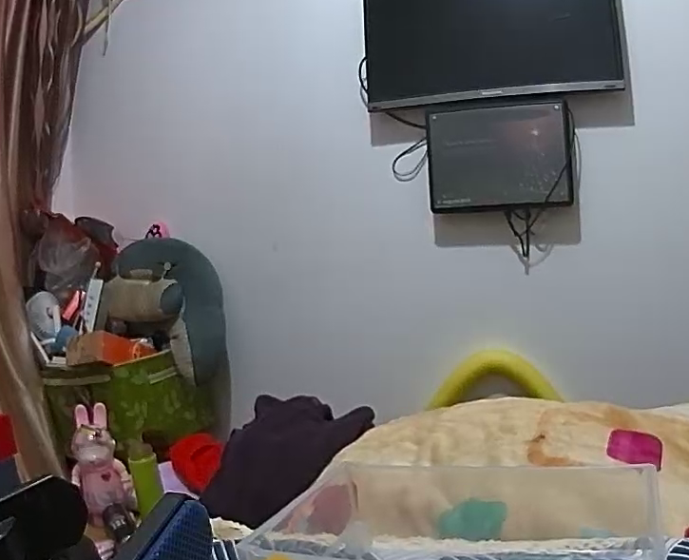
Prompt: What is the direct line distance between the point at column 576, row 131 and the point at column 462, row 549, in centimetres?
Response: approx. 135.1 centimetres

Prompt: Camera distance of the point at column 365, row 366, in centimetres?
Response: approx. 181.8 centimetres

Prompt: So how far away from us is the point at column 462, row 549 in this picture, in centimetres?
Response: approx. 43.4 centimetres

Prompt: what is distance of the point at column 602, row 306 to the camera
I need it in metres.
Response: approx. 1.512 metres

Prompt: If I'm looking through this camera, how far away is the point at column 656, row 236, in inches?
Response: approx. 56.5 inches

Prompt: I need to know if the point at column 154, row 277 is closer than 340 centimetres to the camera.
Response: yes

